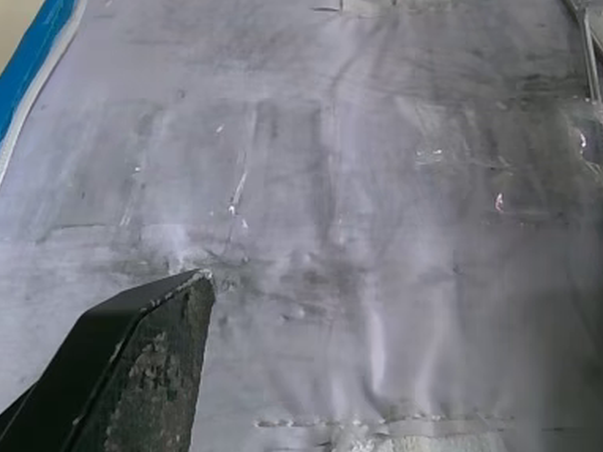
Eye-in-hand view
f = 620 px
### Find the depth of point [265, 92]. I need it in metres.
About 0.136 m from the camera.

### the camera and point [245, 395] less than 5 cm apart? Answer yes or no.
No.

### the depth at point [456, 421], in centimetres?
Roughly 8.8 cm from the viewpoint.

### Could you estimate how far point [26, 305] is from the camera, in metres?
The depth is 0.107 m.

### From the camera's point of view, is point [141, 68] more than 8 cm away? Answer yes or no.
Yes.

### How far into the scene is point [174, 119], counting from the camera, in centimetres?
I'd say 13.4 cm.

